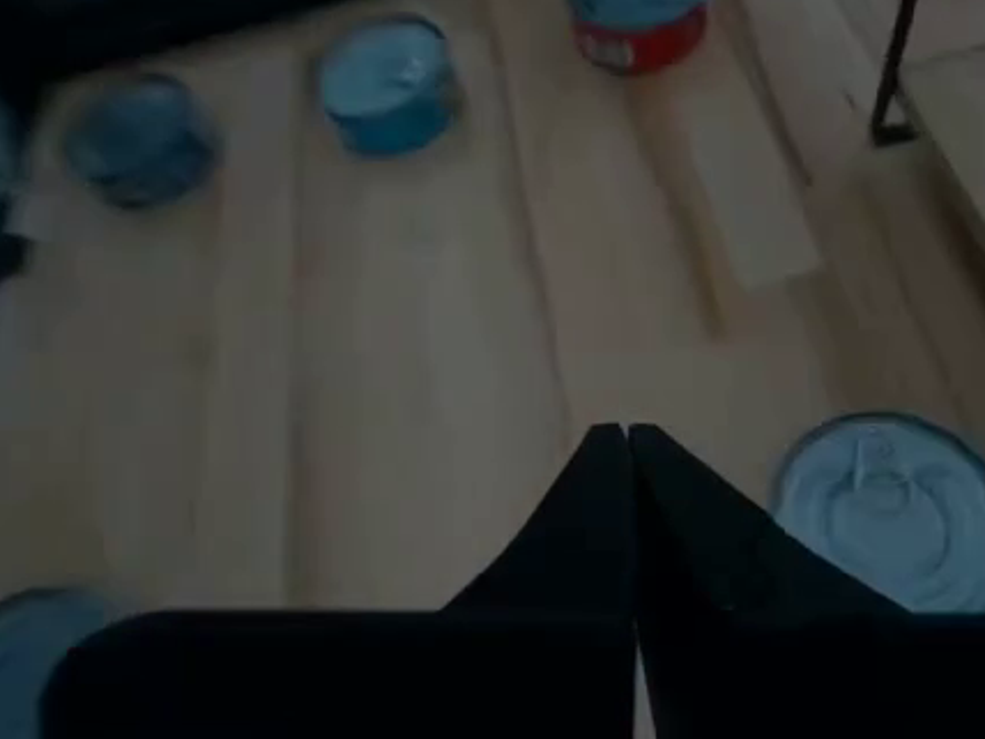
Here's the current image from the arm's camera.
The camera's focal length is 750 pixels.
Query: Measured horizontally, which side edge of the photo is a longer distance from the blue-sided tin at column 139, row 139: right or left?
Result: Right.
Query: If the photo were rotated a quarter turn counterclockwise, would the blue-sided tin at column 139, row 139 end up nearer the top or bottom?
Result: Bottom.
